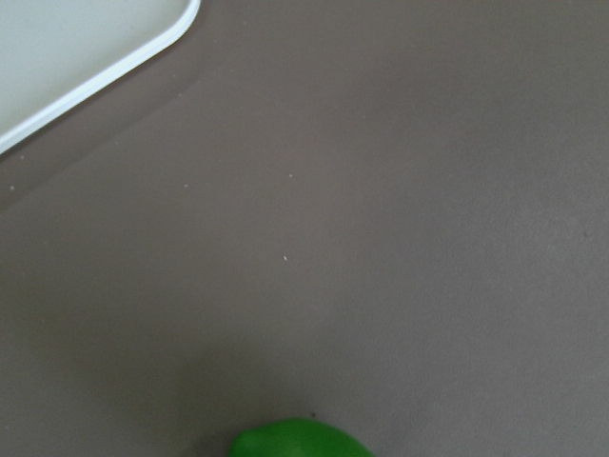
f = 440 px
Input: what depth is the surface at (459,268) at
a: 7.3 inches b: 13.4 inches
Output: a: 7.3 inches
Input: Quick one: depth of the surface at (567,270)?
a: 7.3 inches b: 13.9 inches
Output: a: 7.3 inches
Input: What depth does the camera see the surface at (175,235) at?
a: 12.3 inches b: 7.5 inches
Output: b: 7.5 inches
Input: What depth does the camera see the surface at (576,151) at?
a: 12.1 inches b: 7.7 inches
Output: b: 7.7 inches
